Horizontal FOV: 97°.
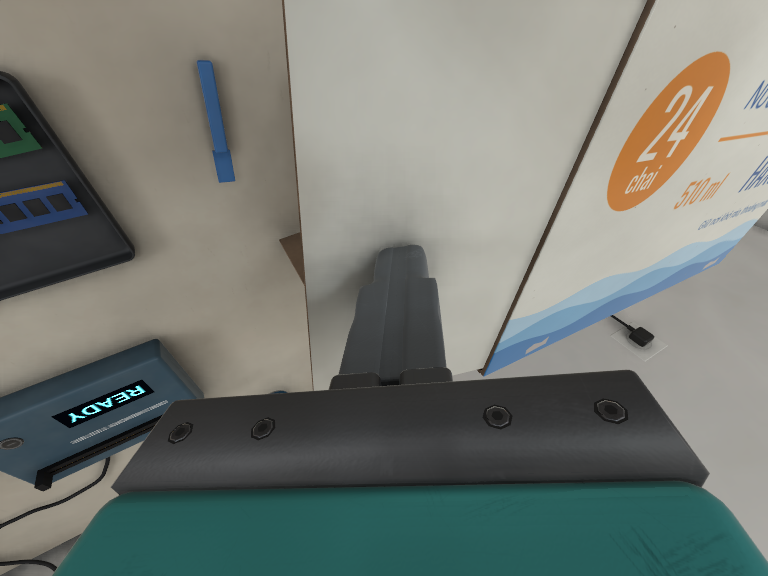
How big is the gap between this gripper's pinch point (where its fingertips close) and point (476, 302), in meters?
0.06

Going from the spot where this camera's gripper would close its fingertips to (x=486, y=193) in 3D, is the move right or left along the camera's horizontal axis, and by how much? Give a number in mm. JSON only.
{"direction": "right", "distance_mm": 35}

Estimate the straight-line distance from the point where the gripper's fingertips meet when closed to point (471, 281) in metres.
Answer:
0.05

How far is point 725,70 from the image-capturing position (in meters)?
0.16

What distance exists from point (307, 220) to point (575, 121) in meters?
0.12

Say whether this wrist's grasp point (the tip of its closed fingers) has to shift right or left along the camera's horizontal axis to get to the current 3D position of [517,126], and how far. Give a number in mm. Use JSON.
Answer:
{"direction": "right", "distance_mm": 42}

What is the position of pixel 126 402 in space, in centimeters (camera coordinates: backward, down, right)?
(-38.4, 13.0, -29.1)

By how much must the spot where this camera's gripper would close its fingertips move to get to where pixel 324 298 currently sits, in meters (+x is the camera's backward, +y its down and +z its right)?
(-0.002, 0.011, -0.037)

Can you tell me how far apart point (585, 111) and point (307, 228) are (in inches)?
4.74

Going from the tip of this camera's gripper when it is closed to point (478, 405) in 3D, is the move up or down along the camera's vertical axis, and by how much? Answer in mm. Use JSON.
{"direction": "down", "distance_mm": 27}

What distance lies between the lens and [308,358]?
0.55 meters

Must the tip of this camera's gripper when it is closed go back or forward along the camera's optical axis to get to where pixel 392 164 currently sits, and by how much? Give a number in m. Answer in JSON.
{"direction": "back", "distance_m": 0.029}

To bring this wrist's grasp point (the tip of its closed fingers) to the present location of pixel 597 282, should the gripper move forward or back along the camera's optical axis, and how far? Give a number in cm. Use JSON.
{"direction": "forward", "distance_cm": 9.3}

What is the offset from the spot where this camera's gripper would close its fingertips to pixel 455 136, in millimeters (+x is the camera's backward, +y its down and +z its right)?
(28, -49, 17)

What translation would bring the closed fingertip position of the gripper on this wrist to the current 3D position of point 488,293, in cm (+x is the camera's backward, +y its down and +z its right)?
(-3.9, 1.0, 5.0)

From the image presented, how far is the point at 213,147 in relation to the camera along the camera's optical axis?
0.31 meters

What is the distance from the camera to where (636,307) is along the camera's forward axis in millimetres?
833

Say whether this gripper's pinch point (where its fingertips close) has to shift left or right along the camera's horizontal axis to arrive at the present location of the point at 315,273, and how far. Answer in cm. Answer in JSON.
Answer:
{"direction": "left", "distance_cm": 3.9}

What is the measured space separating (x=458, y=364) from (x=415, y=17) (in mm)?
191

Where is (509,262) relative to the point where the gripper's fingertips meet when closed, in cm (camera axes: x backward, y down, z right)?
(-2.7, -0.7, 5.7)
